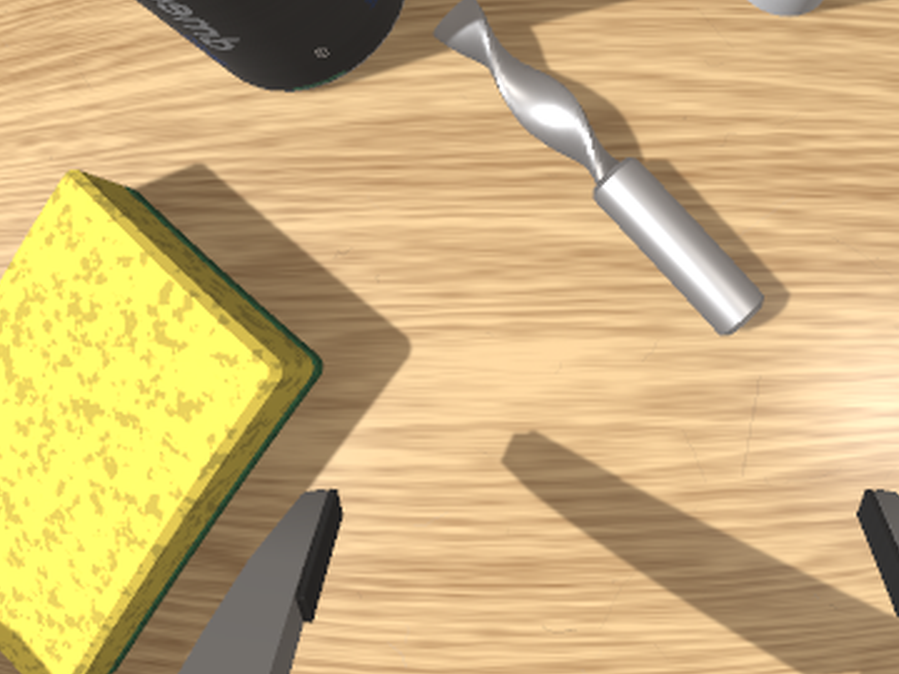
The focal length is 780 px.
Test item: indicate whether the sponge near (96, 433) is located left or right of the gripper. left
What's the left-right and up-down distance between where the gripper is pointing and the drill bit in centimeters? right 0 centimeters, then up 4 centimeters
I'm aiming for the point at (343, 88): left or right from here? left
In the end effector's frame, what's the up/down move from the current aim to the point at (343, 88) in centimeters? up 6 centimeters
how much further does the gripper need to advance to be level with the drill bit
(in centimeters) about 5 centimeters
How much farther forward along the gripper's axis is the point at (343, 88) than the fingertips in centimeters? about 8 centimeters
